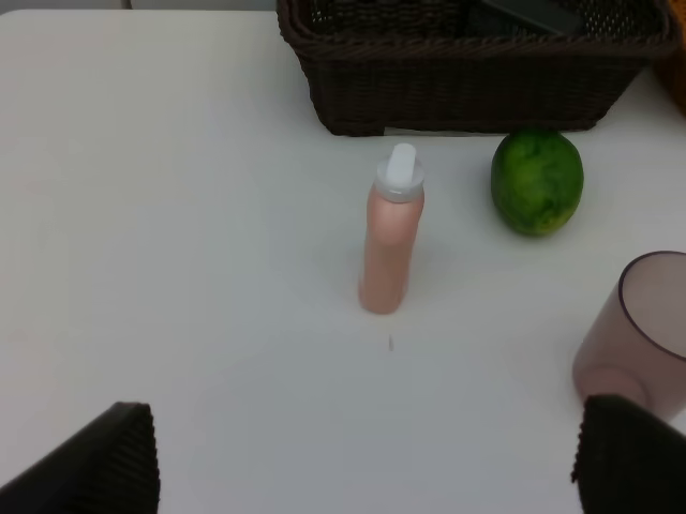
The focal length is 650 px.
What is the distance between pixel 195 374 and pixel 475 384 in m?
0.174

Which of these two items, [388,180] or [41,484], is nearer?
[41,484]

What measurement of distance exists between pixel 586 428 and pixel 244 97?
48.6 centimetres

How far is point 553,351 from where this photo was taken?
426 millimetres

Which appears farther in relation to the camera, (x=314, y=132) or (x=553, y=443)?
(x=314, y=132)

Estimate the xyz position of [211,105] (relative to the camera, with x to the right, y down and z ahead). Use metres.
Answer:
(-0.115, -0.130, 0.545)

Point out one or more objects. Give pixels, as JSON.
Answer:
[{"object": "cup", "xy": [642, 327]}]

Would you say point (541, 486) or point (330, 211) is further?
point (330, 211)

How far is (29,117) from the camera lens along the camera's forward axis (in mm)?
523

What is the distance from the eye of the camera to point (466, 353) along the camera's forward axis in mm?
421

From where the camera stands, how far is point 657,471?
9.4 cm

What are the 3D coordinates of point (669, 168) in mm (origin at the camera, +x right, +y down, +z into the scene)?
(261, -75, 534)

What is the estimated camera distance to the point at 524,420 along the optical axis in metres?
0.397

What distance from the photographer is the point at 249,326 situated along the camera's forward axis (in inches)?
16.69

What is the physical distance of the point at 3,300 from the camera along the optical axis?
0.424m

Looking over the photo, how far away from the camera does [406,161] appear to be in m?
0.349

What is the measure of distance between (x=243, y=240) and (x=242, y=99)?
152 millimetres

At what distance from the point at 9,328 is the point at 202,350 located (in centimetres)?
12.2
